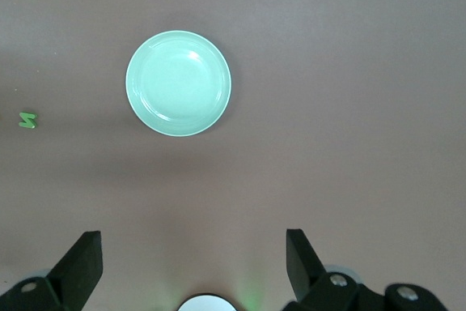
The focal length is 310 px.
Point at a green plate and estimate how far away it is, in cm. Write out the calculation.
Position in the image: (178, 83)
Endpoints: (125, 83), (231, 83)
Span in the image = 231 - 125 = 106 px
Physical span ≈ 19.9 cm
Distance = focal length * physical span / span in the image = 310 * 19.9 / 106 = 58.2 cm
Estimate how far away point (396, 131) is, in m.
0.615
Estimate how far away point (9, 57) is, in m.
0.611
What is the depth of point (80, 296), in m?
0.126
